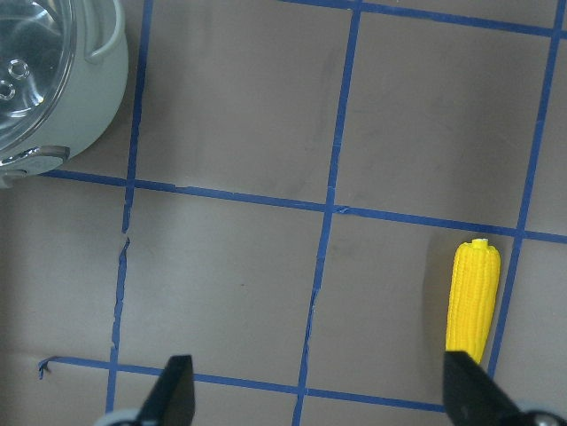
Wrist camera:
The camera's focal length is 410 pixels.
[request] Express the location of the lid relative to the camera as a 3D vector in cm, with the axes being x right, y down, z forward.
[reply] (-24.7, -18.5, 40.8)
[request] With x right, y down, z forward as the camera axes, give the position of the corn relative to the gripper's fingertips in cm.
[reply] (20.4, -0.7, 30.2)
